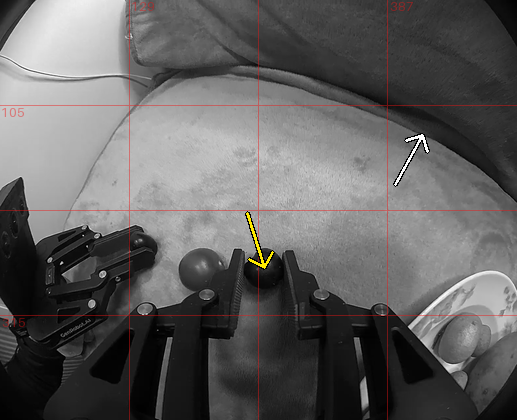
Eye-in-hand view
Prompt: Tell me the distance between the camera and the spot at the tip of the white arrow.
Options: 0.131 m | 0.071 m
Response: 0.131 m

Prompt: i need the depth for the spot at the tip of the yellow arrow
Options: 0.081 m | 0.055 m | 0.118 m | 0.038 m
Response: 0.118 m

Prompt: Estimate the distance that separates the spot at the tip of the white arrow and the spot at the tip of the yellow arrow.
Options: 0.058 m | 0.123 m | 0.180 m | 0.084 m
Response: 0.180 m

